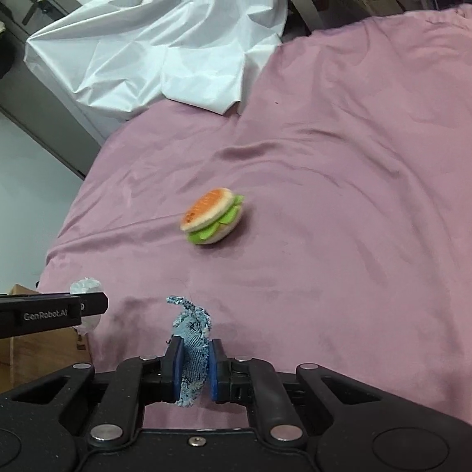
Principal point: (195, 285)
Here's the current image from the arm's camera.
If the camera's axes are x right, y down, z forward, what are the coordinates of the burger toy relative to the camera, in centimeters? (1.5, -4.5, 23.2)
